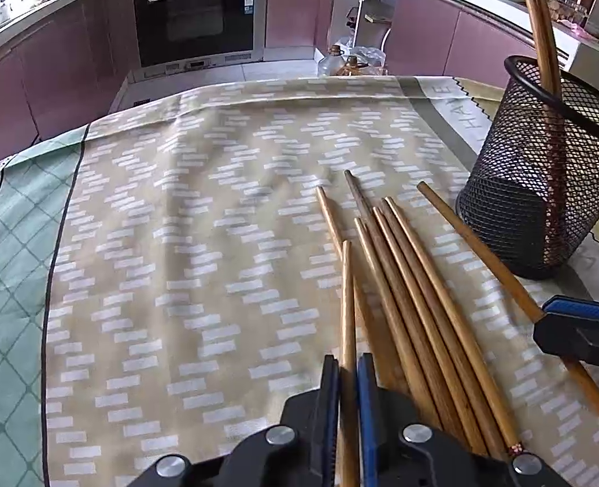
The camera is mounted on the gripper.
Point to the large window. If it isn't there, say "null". null
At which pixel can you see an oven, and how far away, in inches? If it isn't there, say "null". (196,9), 71.8 inches
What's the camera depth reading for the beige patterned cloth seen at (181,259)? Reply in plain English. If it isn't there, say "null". Approximately 6.7 inches.
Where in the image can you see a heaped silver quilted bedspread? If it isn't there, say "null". null
